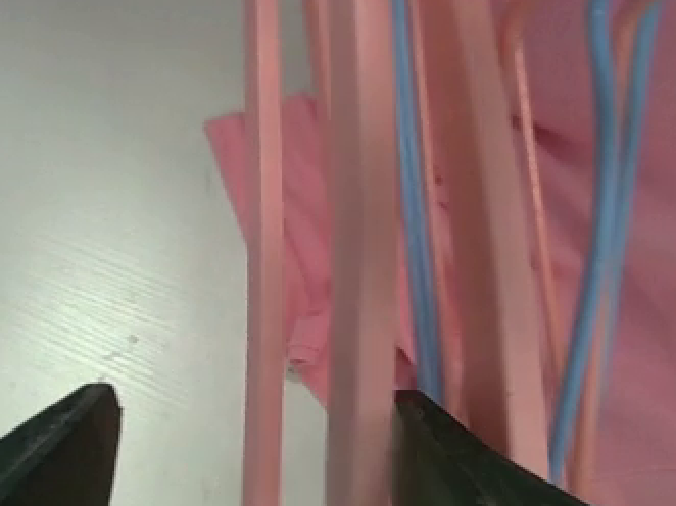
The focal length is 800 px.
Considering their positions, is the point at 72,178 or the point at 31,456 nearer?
the point at 31,456

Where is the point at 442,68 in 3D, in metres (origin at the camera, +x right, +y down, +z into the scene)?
(0.018, -0.031, 0.141)

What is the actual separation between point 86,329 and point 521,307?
1.242 feet

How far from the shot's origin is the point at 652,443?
0.33m

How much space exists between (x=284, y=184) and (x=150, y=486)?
0.681ft

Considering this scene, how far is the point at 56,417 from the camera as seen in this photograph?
0.12m

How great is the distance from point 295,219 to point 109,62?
16.5cm

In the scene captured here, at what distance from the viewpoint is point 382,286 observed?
5.41 inches

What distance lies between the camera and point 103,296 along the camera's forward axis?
1.558 feet

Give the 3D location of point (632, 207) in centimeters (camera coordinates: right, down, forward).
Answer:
(13.1, -2.0, 37.0)

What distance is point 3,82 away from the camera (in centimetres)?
50.7

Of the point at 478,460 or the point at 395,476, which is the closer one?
the point at 478,460

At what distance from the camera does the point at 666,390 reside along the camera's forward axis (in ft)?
1.09

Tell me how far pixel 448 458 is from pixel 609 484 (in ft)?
0.87

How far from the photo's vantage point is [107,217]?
49.3 cm

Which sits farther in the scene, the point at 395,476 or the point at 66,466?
the point at 395,476

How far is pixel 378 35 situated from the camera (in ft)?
0.46

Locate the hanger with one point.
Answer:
[352,219]
